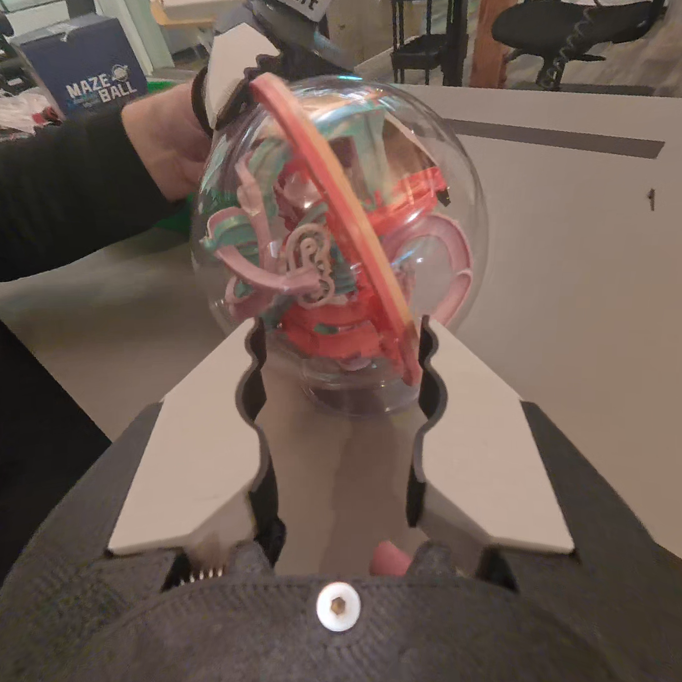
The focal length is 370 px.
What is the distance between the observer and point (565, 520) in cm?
6.3

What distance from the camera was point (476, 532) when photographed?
0.062m

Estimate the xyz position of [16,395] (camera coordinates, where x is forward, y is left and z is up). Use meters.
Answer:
(0.308, 0.272, -0.048)

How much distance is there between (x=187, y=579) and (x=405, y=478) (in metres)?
0.173

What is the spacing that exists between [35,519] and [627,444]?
1.210 ft

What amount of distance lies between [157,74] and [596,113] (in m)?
5.495

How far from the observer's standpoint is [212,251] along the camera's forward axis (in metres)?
0.159

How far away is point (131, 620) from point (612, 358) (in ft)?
0.968

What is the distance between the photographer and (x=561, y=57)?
1337mm

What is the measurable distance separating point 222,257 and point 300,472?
0.463 feet

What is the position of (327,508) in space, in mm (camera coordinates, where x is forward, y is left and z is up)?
(210, 8, -99)

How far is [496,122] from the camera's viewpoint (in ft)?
1.776

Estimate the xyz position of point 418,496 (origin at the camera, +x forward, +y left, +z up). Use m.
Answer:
(0.074, -0.016, -0.032)

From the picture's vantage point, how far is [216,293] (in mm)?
169

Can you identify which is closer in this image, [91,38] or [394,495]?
[394,495]

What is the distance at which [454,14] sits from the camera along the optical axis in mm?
1800

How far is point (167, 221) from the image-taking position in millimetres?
462

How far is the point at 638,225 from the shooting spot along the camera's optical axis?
340mm

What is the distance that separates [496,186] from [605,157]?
5.22 inches
